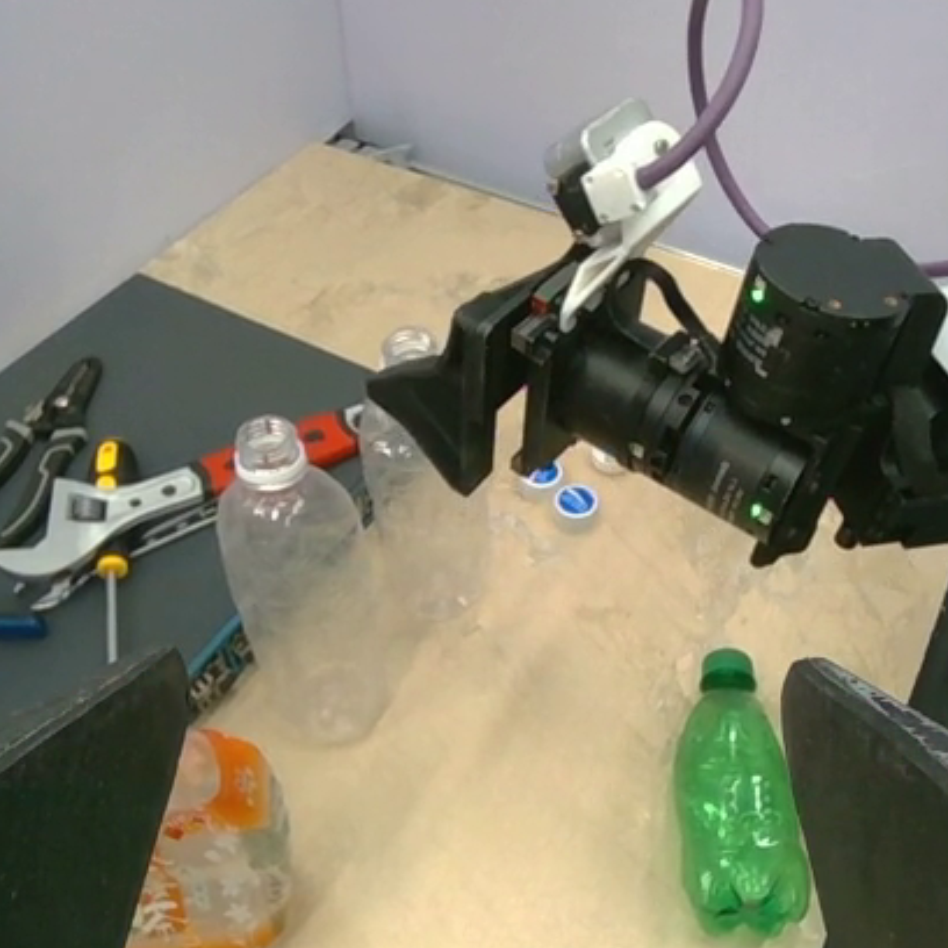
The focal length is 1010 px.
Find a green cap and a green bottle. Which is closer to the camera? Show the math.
Green cap: pixel (726, 665), depth: about 58.0 cm
Green bottle: pixel (747, 881), depth: about 48.6 cm
Compare the depths: 48.6 < 58.0
Answer: green bottle
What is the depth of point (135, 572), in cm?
59.5
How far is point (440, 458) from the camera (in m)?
0.454
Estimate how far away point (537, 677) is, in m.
0.605
